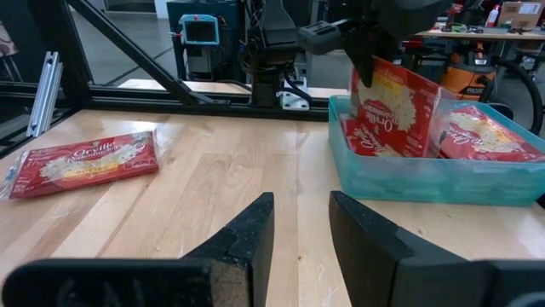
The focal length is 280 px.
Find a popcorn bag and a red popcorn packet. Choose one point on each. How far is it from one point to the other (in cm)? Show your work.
Popcorn bag: at (394, 106), depth ≈ 31.6 cm
Red popcorn packet: at (65, 167), depth ≈ 35.2 cm
Gap across the image ≈ 41.6 cm
Depth gap = 35.2 - 31.6 = 3.6 cm
Straight-line distance = √(gap across the image² + depth gap²) = √(41.6² + 3.6²) = 41.8 cm
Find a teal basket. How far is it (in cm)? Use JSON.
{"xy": [404, 179], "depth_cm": 31.2}
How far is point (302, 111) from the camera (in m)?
0.51
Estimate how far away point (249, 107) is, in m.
0.51
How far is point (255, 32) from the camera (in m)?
0.44
